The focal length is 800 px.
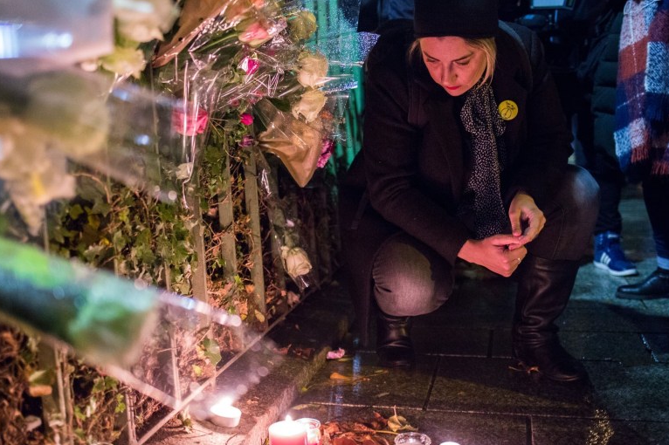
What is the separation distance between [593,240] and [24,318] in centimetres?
488

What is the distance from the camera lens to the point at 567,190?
327cm

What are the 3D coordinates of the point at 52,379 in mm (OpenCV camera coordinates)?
(-681, 379, 1935)

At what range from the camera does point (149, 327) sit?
5.47 feet

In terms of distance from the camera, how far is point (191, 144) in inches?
104

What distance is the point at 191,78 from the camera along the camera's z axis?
2558 mm

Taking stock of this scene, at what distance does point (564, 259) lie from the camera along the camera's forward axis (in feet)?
10.8

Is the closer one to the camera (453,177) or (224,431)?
(224,431)

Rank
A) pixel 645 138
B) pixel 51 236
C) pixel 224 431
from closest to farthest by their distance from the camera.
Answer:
pixel 51 236 < pixel 224 431 < pixel 645 138

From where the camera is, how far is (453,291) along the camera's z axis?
4.74m

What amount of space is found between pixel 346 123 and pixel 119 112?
8.27 feet

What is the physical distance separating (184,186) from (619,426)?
1.74 meters

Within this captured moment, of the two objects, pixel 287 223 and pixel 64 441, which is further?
pixel 287 223

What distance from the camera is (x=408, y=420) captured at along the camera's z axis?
3025mm

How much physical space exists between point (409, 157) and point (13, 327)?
186 cm

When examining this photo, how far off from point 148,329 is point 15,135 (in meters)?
0.46

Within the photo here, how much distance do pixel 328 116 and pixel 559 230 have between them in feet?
3.45

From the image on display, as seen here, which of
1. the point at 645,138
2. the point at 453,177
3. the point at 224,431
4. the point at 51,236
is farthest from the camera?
the point at 645,138

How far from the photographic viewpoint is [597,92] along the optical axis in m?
4.58

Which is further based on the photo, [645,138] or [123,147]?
[645,138]

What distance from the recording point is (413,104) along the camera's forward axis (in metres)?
3.20

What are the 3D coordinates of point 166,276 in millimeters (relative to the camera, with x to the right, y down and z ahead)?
(-539, 172, 2566)

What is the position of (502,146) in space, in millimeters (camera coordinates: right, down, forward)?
(697, -317, 3344)
